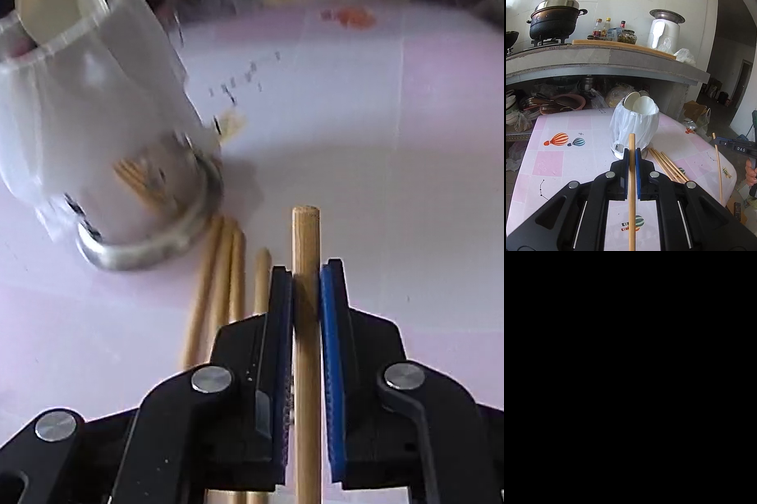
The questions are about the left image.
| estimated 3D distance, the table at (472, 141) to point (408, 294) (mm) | 134 |
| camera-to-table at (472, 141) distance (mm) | 330 |
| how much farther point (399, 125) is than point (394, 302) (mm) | 83 |
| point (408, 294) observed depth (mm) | 277 |
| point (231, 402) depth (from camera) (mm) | 84 |
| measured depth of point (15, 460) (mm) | 66 |
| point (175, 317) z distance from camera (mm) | 312 |
